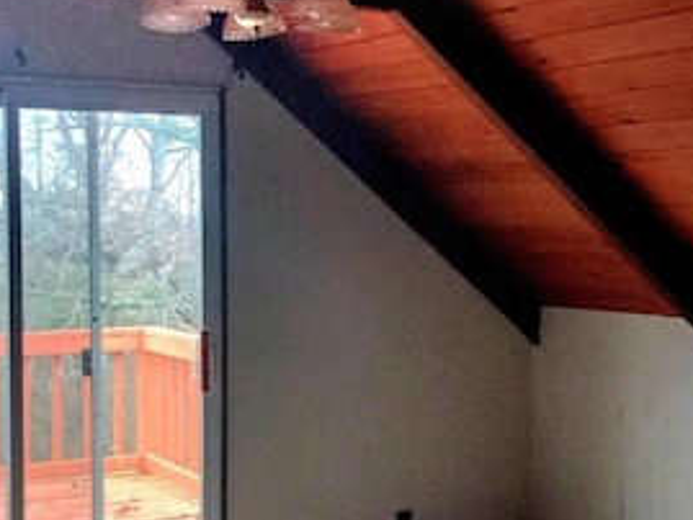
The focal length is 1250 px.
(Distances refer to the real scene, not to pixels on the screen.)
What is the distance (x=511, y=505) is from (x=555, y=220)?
1520 mm

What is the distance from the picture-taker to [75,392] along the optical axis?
4.61 meters

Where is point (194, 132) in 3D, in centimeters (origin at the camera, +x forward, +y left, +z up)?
(481, 59, 49)

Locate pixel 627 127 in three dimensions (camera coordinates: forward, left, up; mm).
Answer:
(3727, -824, 389)

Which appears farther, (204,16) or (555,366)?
(555,366)

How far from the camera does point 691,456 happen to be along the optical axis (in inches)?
185

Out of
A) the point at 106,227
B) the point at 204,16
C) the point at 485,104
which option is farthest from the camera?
the point at 106,227

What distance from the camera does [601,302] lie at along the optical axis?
5021mm

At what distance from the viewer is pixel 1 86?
4402 millimetres

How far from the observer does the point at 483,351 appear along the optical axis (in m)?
5.38

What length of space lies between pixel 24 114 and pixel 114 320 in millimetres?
832

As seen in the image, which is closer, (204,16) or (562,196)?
(204,16)

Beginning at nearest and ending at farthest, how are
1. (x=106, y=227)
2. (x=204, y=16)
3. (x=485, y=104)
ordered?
(x=204, y=16)
(x=485, y=104)
(x=106, y=227)

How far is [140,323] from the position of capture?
4.76 metres

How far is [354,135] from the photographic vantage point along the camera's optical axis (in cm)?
498

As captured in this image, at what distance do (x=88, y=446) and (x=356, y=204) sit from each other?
143 centimetres

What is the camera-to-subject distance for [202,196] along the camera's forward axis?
4.81m

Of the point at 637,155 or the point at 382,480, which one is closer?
the point at 637,155

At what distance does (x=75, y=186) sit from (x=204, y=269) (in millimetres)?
589

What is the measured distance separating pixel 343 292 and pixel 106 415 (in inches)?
42.1

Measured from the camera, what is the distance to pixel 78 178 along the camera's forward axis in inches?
181

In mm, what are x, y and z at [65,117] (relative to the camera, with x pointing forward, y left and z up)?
(4561, 1027, 523)

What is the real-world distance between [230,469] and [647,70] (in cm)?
233
